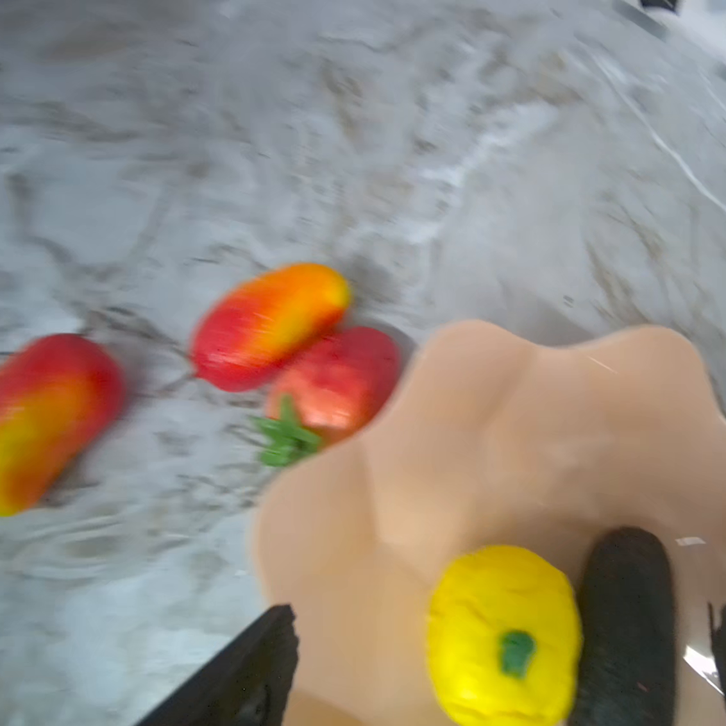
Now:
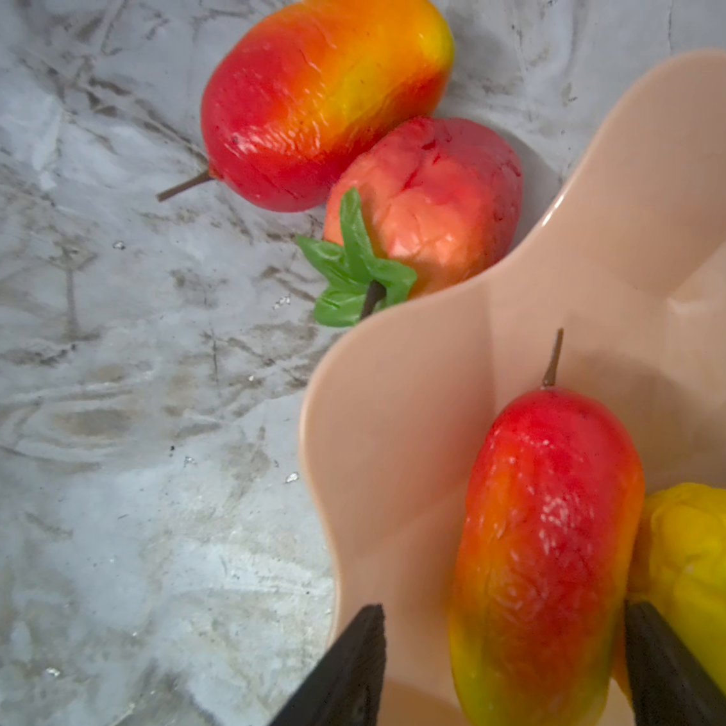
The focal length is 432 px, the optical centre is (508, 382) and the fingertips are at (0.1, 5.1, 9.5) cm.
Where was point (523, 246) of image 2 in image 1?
[385, 417]
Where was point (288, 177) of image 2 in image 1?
[245, 376]
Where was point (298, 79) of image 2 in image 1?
[252, 324]
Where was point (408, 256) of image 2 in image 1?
[318, 425]
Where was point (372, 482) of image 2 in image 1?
[298, 563]
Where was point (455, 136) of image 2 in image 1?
[349, 348]
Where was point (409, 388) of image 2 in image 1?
[318, 505]
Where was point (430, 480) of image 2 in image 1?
[335, 554]
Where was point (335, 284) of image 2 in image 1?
[274, 440]
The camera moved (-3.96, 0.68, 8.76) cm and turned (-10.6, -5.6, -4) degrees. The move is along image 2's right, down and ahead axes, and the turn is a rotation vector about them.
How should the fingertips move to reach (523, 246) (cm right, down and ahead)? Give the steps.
Same point in image 1: (385, 417)
Lens distortion: small
Without the rotation = (385, 417) rotated by (10.6, 5.6, 4) degrees = (430, 330)
Shift in x = 430 - 523 = -93 px
Pixels from centre = 430 - 508 = -78 px
Depth = (focal length × move right - pixels from centre × move ahead) / shift = (432 × (-3.96) - (-78) × 8.76) / (-93) = (-1710.72 - (-683.28)) / (-93) = -1027.44 / (-93) = 11.0 cm
Right of the camera ≈ 0.4 cm
Down from the camera ≈ -3.3 cm
From the fingertips = (right, down, depth) - fingertips = (0.4, -3.3, 11.0) - (0.1, 5.1, 9.5) = (0.3, -8.4, 1.5) cm
Would the fingertips close on that exact spot? no
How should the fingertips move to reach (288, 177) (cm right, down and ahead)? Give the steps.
Same point in image 1: (245, 376)
Lens distortion: small, but non-square pixels can throw off triangulation
Depth by eye ≈ 12.9 cm
Right of the camera ≈ -6.6 cm
Down from the camera ≈ -5.7 cm
From the fingertips = (right, down, depth) - fingertips = (-6.6, -5.7, 12.9) - (0.1, 5.1, 9.5) = (-6.7, -10.8, 3.4) cm
Would the fingertips close on that exact spot? no
